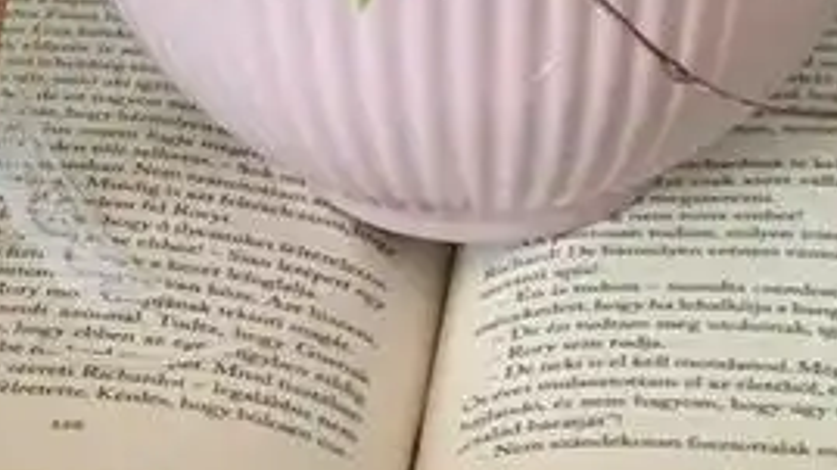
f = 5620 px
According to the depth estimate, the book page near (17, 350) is 94.3 centimetres from the camera.
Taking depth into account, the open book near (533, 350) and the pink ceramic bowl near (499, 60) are 6.0 centimetres apart.
